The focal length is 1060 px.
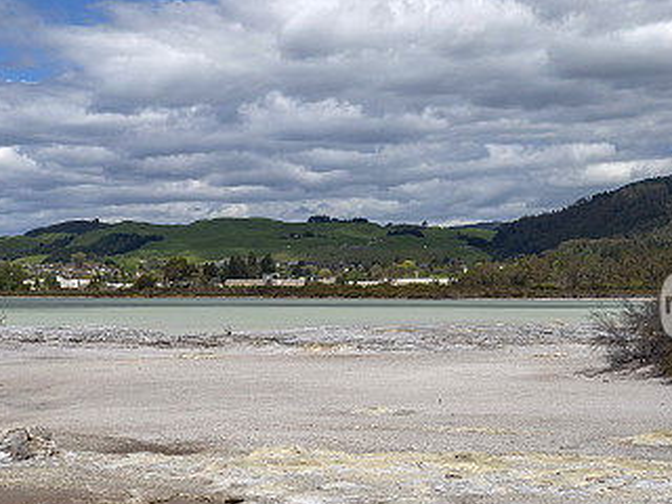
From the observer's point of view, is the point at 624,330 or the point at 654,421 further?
the point at 624,330

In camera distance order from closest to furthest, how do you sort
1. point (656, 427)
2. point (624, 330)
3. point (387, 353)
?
point (656, 427), point (624, 330), point (387, 353)

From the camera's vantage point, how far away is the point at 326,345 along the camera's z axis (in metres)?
41.6

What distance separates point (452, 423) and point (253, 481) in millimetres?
6358

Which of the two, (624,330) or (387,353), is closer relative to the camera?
(624,330)

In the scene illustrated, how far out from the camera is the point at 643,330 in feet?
92.3

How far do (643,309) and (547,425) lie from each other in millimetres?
12784

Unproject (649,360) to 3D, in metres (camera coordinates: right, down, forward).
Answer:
(8.18, 2.86, 28.07)

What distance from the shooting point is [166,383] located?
25.1 m

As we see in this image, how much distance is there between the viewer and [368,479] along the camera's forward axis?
12.2 metres

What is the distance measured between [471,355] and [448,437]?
21.2m

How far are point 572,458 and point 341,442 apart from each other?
335 cm

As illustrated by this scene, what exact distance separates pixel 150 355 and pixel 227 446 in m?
21.9

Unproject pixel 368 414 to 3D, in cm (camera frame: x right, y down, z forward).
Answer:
(57, 293, 1894)

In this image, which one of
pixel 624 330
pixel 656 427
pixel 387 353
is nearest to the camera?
pixel 656 427

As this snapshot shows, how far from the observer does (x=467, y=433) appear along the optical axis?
53.8ft

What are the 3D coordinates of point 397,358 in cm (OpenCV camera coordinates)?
(206, 359, 3566)

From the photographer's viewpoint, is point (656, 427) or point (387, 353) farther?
point (387, 353)

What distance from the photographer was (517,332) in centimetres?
4942

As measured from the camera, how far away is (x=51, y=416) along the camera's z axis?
60.8 feet

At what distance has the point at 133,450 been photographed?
14662 millimetres

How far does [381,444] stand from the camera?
49.7 feet

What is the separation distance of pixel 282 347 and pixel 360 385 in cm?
1655
